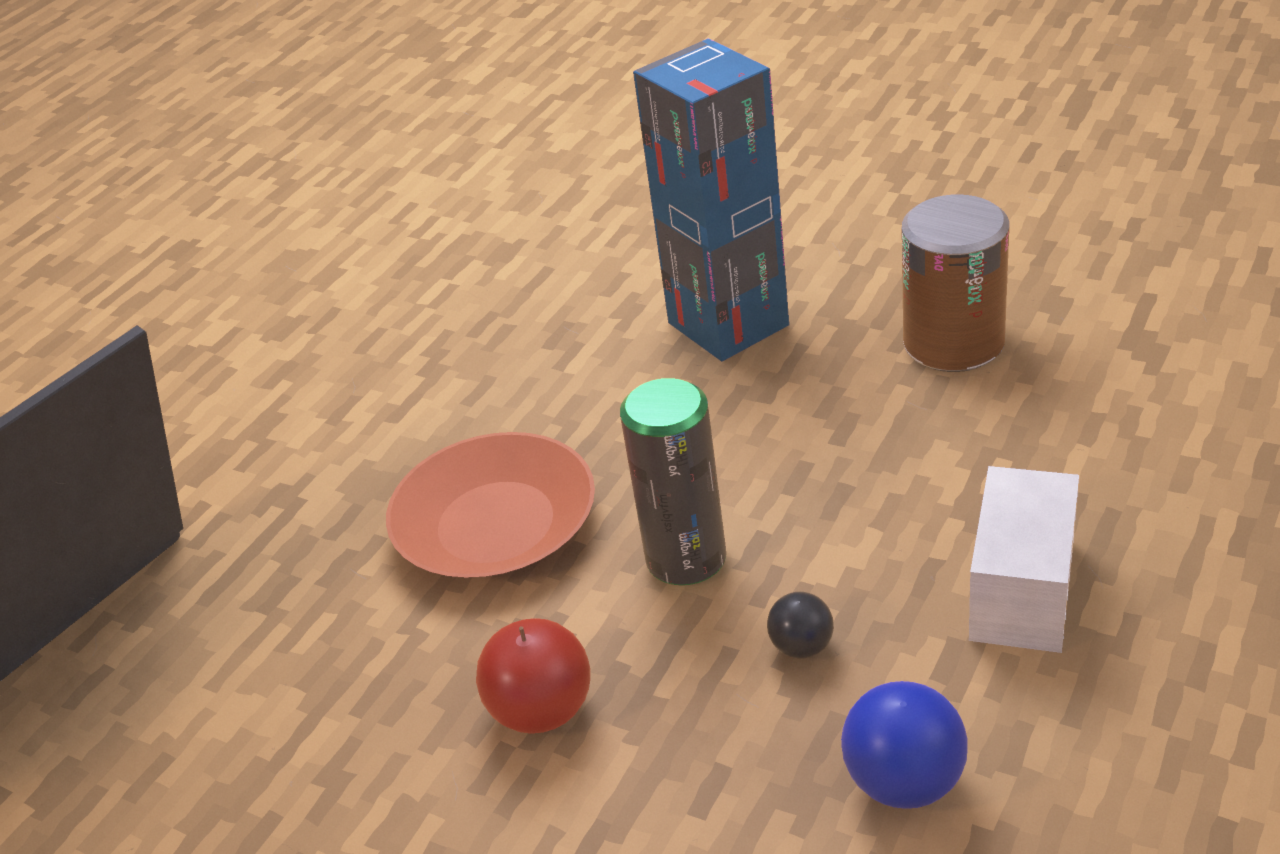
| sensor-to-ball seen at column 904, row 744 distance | 76 centimeters |
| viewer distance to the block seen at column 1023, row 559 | 85 centimeters |
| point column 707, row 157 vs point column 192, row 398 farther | Point column 192, row 398 |
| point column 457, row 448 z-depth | 105 centimeters |
